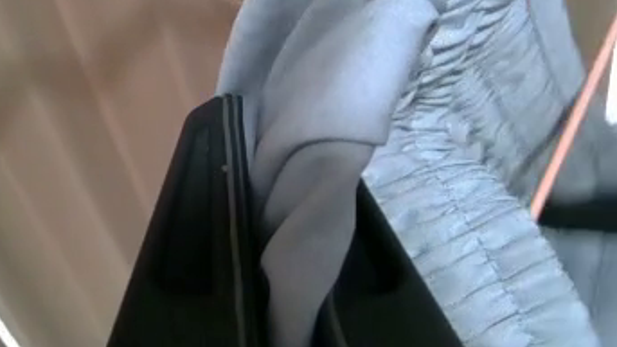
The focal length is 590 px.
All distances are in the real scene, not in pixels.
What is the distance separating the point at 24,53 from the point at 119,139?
15.6cm

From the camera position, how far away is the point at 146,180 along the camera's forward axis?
2.391ft

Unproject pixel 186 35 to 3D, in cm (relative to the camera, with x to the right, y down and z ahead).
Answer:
(-14.5, -16.4, 66.8)

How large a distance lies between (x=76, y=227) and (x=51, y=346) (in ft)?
0.578

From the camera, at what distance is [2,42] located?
1.786 feet

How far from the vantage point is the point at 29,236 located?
65.5 centimetres

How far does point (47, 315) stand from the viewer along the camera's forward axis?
2.341 feet

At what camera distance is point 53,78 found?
0.594 metres

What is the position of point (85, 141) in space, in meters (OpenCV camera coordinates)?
(-0.261, -0.038, 0.650)

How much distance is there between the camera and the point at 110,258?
2.454 ft

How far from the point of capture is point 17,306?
0.676 metres

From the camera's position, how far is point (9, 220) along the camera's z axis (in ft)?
2.067

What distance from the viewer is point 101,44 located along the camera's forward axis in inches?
24.02

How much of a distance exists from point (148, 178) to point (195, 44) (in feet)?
0.604

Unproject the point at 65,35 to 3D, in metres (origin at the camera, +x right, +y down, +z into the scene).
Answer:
(-0.258, -0.148, 0.582)

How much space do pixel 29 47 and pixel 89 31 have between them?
0.066m
